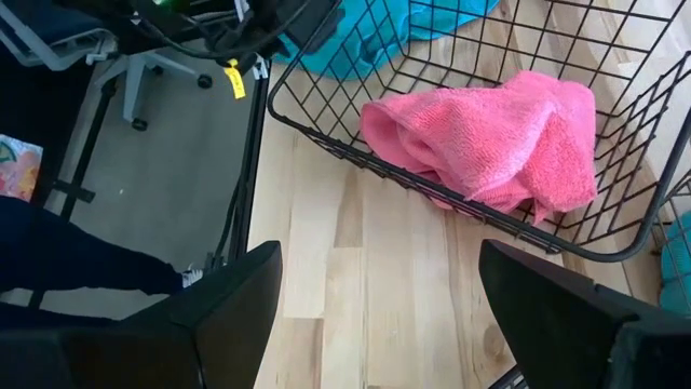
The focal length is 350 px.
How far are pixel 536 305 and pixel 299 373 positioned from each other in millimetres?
306

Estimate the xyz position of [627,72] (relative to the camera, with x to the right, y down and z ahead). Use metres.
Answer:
(0.284, -0.125, 0.353)

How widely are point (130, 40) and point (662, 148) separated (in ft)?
2.472

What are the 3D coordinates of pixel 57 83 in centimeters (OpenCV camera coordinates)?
(-153.5, -58.7, 181.6)

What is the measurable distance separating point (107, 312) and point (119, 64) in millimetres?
1292

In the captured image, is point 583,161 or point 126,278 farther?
point 126,278

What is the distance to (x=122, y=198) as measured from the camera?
1634 millimetres

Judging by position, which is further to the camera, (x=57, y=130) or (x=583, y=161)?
(x=57, y=130)

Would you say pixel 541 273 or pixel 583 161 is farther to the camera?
pixel 583 161

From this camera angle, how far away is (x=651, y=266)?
289 mm

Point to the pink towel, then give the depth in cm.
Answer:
(487,136), 25.2 cm

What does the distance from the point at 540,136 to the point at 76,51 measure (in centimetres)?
182.4

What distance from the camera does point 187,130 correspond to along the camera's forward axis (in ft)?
5.525

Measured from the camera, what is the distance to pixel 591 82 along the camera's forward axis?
356mm

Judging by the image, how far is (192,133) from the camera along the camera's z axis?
1.667 meters

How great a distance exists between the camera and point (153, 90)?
6.096 feet

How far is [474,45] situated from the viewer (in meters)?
0.414

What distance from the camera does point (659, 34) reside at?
0.360 metres
